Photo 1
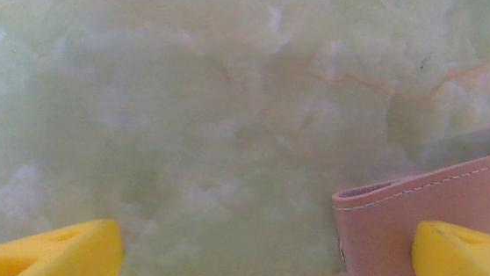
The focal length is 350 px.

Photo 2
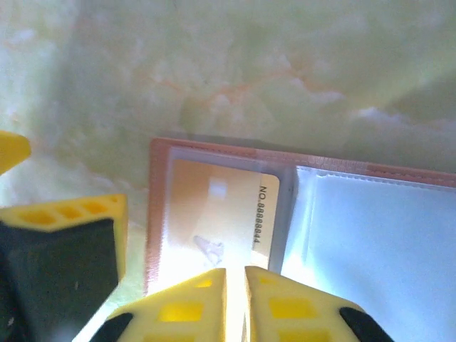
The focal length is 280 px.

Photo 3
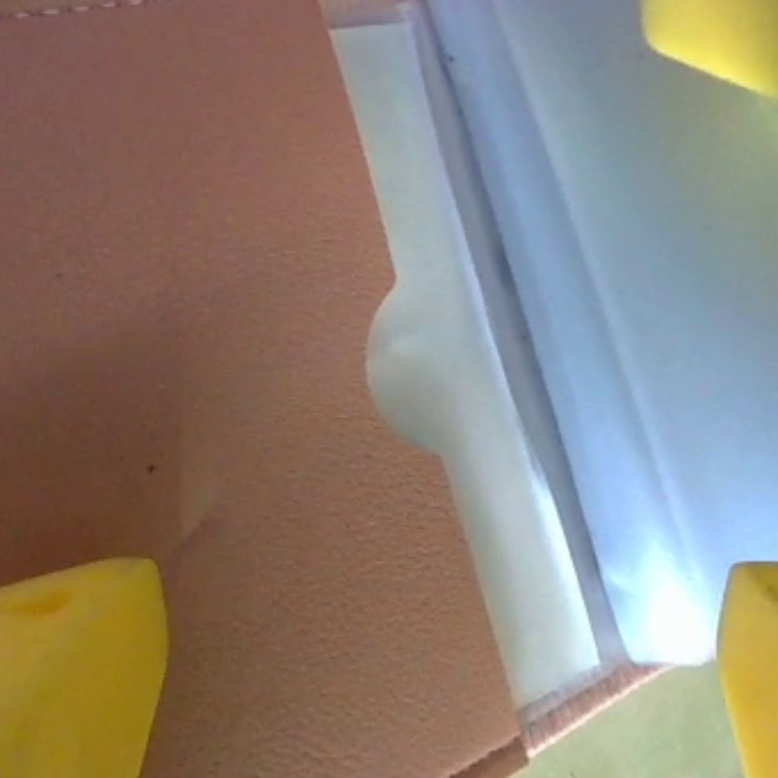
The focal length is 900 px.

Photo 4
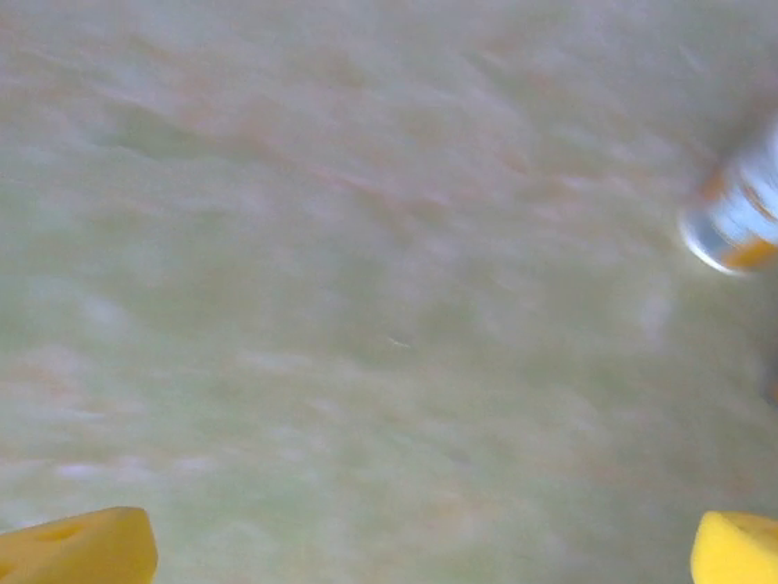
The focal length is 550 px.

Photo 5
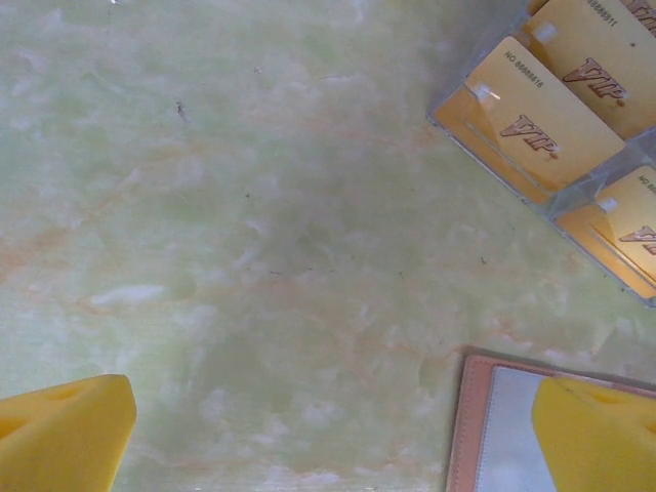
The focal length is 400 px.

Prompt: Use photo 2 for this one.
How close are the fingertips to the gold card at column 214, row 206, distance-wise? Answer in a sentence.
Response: The Euclidean distance from the gripper fingertips to the gold card at column 214, row 206 is 42 millimeters.

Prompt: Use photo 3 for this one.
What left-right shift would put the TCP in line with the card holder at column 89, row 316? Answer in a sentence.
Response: Measured left/right from the fingertips, the card holder at column 89, row 316 sits 40 millimeters left.

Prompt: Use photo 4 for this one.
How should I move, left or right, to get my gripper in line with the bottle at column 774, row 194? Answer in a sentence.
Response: To center on the bottle at column 774, row 194, the arm must translate right.

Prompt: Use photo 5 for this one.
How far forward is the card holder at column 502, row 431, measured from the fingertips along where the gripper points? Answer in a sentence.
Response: In the gripper's forward direction, the gap from the tips to the card holder at column 502, row 431 measures 77 millimeters.

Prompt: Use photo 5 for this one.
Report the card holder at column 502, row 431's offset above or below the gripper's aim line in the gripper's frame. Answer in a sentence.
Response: In tool coordinates, the vertical delta from the gripper's pointing axis to the card holder at column 502, row 431 is 126 millimeters down.

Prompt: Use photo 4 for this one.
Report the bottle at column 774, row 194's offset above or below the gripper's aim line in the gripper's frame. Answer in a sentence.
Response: The tool-frame vertical offset from the gripper line to the bottle at column 774, row 194 comes out to 11 millimeters up.

